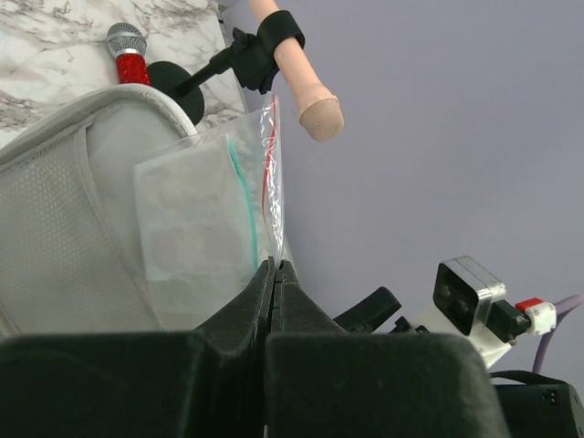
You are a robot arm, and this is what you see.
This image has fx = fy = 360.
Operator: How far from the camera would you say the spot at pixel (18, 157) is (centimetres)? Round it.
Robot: 23 centimetres.
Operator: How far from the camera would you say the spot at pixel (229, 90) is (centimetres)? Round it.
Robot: 68 centimetres.
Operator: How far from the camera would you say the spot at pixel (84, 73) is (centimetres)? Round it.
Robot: 47 centimetres.
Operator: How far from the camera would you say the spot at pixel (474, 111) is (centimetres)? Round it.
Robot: 52 centimetres.
